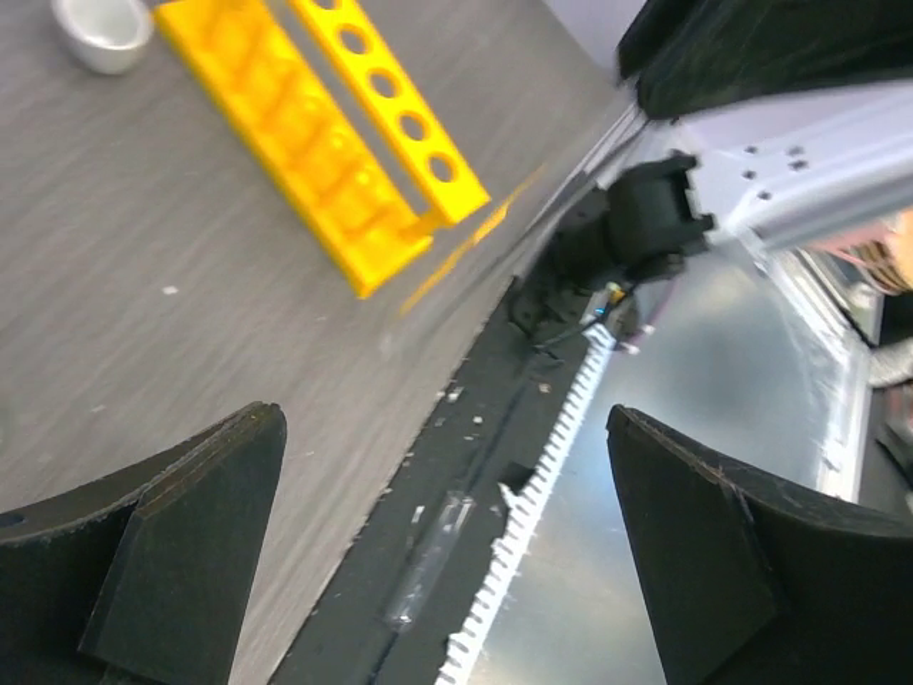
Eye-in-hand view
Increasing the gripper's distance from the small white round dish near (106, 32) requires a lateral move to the right.
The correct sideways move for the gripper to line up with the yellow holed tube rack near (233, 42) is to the left.
